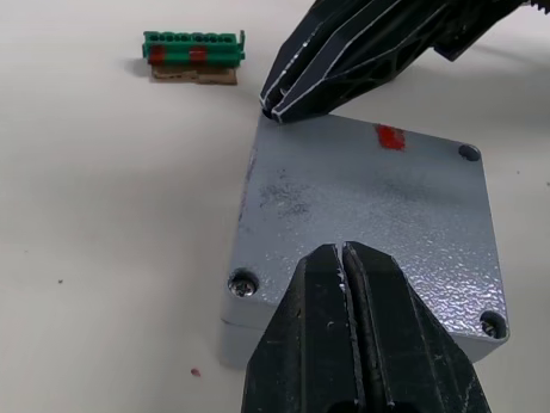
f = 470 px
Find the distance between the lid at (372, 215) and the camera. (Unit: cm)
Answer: 13.2 centimetres or so.
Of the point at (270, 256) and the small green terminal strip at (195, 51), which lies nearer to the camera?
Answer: Going with the point at (270, 256).
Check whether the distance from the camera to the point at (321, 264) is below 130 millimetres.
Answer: Yep.
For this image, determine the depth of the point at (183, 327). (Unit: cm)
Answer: Estimated at 14.3 centimetres.
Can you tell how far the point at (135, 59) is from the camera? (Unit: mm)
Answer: Depth: 218 millimetres.
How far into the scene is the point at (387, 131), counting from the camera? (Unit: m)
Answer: 0.143 metres, roughly.
